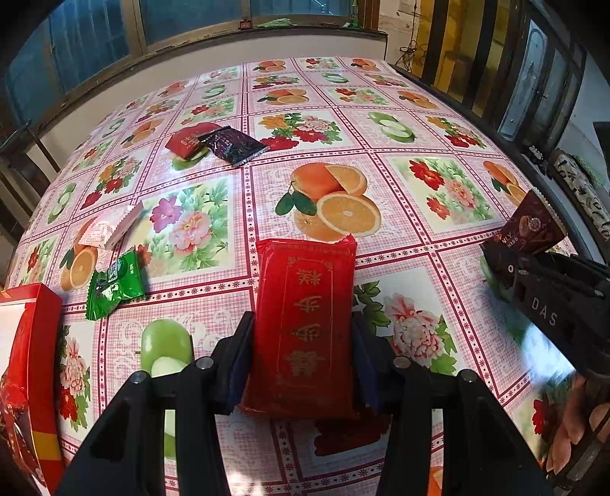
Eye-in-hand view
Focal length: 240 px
How far are the tabletop at 419,153 and the red snack pack at 305,324 from each other, in centimeters? Round it. 23
